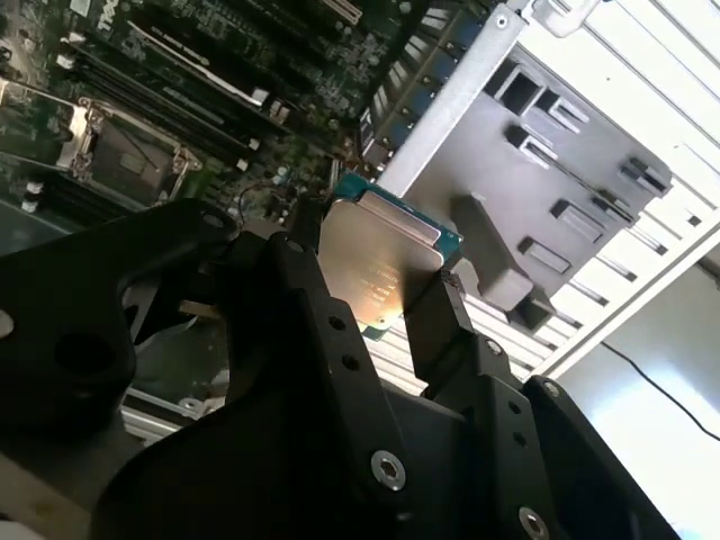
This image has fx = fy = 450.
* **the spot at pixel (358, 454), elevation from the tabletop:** 34.3 centimeters.
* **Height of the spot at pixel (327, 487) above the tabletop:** 34.5 centimeters.
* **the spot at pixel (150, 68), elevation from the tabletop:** 0.0 centimeters.
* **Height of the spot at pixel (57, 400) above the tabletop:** 34.0 centimeters.
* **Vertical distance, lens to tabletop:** 37.8 centimeters.
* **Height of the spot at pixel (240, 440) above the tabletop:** 33.7 centimeters.
